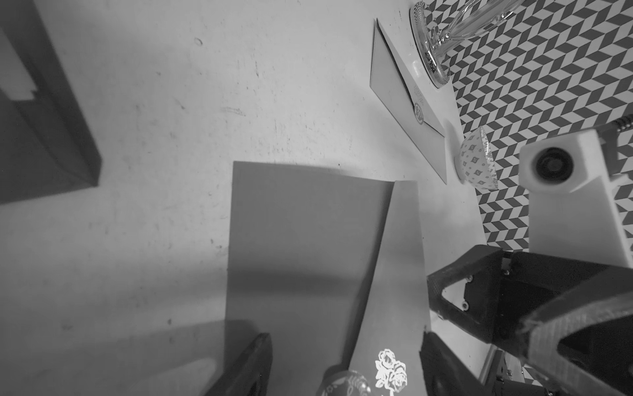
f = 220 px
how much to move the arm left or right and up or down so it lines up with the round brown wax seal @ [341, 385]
right 0.2 cm, then down 2.3 cm
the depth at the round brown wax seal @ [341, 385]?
10.1 cm
